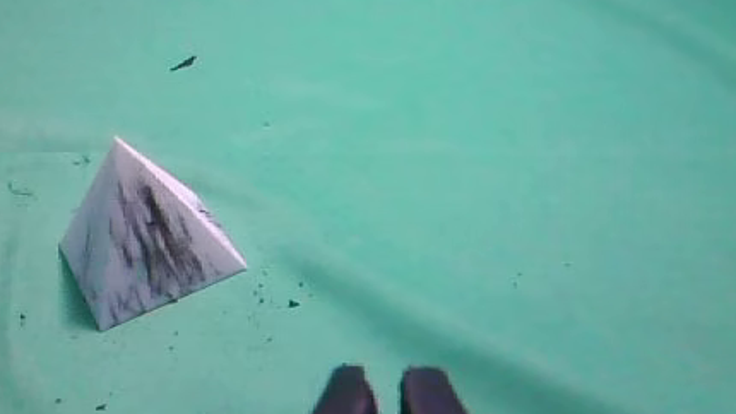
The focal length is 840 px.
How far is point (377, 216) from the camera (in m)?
0.37
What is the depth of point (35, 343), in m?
0.31
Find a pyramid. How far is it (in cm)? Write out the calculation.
Position in the image: (141, 245)
Edge pixels: (105, 159), (173, 299)
Size in the image = √((173 - 105)² + (299 - 159)²) = 156 px
Physical size ≈ 6.1 cm
Distance from the camera = focal length × physical size / size in the image = 840 × 6.1 / 156 = 32.8 cm
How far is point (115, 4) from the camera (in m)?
0.55
